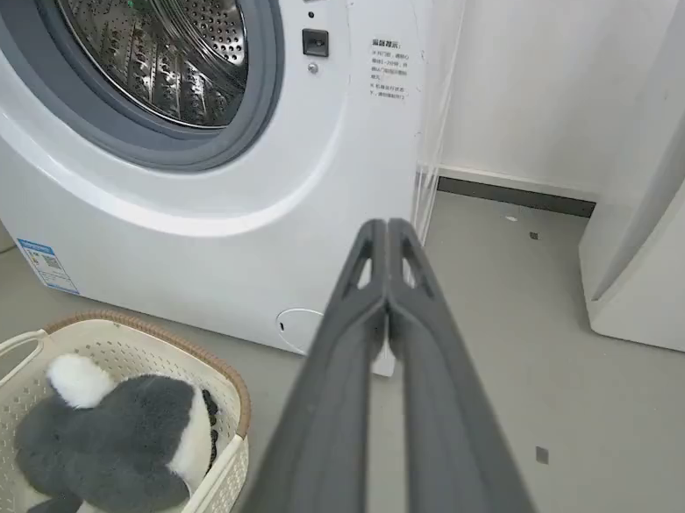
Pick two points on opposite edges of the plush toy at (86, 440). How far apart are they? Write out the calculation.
Physical size: about 21.6 cm
Opposite edges: (15, 440), (215, 440)
Apparent size = 215 - 15 = 200 px
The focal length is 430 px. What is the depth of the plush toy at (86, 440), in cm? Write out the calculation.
Depth = focal length * physical size / apparent size = 430 * 21.6 / 200 = 46.4 cm
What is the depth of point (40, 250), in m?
0.649
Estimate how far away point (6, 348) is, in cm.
47.3
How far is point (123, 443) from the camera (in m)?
0.442
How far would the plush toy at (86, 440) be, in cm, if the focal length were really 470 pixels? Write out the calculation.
Depth = focal length * physical size / apparent size = 470 * 21.6 / 200 = 50.8 cm
